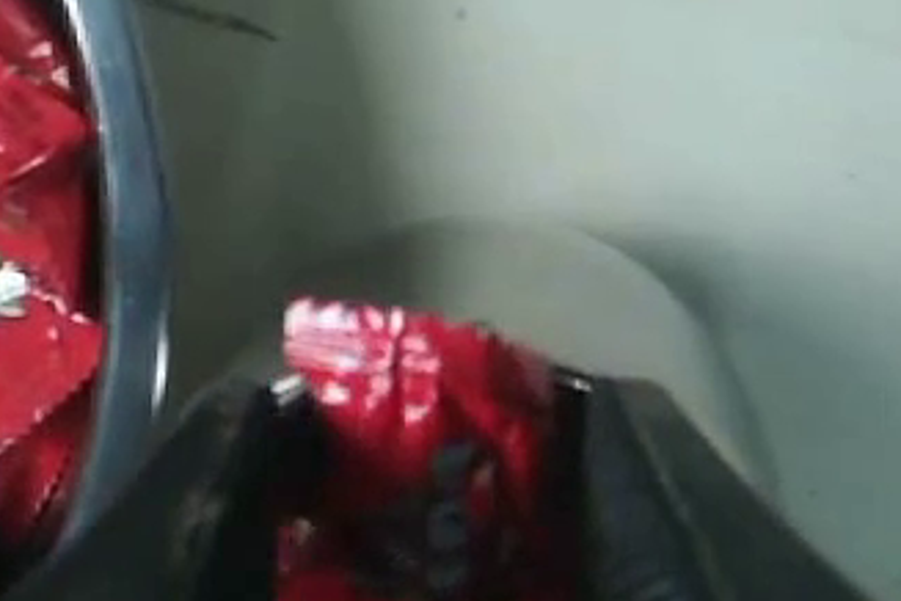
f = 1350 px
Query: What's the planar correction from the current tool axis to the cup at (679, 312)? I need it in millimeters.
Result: Right: 37 mm, down: 26 mm
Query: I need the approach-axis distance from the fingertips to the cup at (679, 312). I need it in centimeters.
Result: 7.6 cm
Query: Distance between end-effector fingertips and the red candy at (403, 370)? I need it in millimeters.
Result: 13 mm
